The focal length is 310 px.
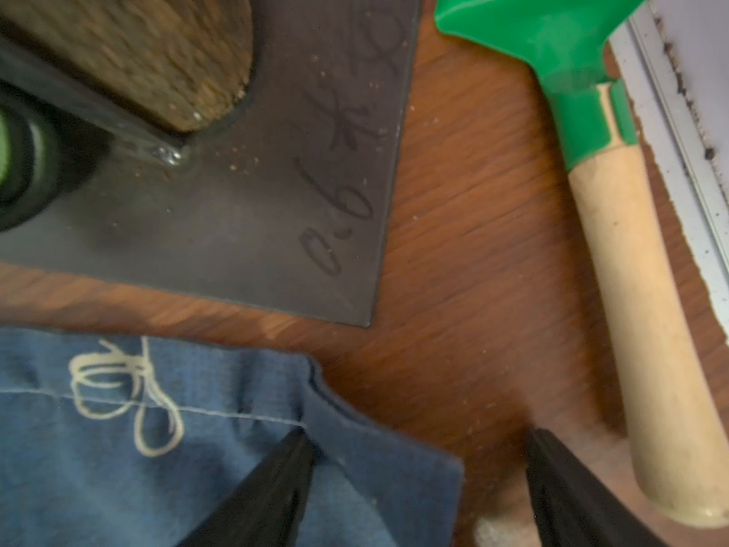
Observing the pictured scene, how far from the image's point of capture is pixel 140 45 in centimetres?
6.9

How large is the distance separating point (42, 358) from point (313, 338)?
3.08 inches

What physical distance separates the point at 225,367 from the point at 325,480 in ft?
0.143

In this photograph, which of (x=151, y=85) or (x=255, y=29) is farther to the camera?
(x=255, y=29)

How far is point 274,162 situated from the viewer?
10.1cm

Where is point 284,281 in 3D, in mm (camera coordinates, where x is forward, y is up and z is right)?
(101, -2, -24)

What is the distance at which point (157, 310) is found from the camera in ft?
0.357

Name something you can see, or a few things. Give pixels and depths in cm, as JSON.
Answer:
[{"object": "pale wooden handle", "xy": [654, 332], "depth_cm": 7.4}]

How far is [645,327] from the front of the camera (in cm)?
7.5

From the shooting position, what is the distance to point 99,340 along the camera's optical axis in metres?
0.102

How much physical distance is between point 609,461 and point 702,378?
3.9cm

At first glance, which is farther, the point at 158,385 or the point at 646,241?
the point at 158,385

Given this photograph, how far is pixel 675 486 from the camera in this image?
0.070 meters

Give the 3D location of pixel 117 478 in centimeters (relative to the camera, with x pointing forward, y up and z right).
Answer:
(9.7, -5.5, -7.0)

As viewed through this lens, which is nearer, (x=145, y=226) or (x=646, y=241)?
(x=646, y=241)

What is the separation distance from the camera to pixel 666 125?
0.093 meters

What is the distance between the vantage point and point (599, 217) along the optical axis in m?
0.080

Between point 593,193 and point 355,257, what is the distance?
0.072 metres
